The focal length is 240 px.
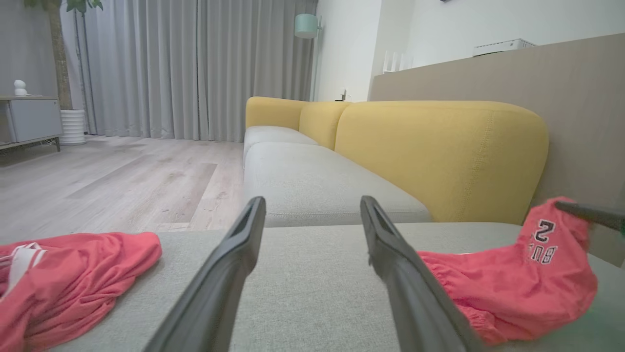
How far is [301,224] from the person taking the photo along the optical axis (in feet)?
2.02

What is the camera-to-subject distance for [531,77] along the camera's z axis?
2.594 ft

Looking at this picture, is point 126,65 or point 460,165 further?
point 126,65

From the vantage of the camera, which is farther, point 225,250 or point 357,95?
point 357,95

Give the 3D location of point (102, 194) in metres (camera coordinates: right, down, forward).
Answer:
(-1.263, 0.048, 1.388)

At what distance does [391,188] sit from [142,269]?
758 millimetres

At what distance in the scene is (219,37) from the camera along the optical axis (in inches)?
124.25

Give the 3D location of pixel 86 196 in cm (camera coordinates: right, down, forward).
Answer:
(-132.4, 6.1, 133.8)

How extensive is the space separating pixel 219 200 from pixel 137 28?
118.34 inches

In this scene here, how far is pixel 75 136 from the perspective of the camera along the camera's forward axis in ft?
7.99

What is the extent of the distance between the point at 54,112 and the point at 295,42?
2.90 m

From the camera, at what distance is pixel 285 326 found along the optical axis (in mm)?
238

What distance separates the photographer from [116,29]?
283.5cm

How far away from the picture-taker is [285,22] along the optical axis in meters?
3.31

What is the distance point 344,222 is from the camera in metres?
0.64

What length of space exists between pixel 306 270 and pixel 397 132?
2.796 feet

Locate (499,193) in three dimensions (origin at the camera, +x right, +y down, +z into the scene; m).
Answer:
(0.566, 0.022, 0.703)

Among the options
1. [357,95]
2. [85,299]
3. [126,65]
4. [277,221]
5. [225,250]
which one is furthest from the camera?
[126,65]

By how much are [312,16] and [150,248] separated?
11.126 feet

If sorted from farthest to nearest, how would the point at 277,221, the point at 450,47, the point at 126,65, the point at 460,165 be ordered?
the point at 126,65 → the point at 450,47 → the point at 460,165 → the point at 277,221

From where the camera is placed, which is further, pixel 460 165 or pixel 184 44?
pixel 184 44

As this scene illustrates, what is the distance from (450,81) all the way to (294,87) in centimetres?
284.3

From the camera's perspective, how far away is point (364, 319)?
0.25 meters
